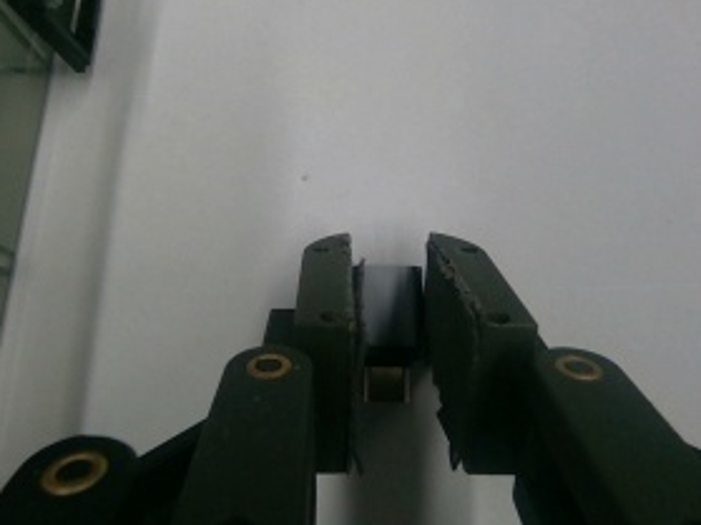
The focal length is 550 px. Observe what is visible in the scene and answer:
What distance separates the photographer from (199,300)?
0.376 ft

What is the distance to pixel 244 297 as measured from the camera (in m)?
0.115

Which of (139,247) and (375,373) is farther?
(139,247)

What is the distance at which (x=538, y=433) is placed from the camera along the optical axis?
2.69 inches

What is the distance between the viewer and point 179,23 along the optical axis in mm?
132

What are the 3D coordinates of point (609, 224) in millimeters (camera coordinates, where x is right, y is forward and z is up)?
(57, 120, 8)

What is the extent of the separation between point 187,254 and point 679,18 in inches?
5.22

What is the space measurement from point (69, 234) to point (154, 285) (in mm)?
23

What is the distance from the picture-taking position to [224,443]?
0.057 meters

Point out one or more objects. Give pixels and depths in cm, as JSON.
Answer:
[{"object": "small dark block", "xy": [388, 305], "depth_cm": 9.1}]

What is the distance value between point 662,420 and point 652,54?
105 mm

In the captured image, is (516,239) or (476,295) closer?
(476,295)

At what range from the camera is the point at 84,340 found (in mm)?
112

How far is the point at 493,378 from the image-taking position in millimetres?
74

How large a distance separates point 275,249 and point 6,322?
5.7 cm

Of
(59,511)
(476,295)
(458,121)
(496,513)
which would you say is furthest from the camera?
(458,121)

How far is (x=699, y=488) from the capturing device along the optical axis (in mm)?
52

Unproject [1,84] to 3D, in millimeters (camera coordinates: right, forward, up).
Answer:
(-68, 104, 35)
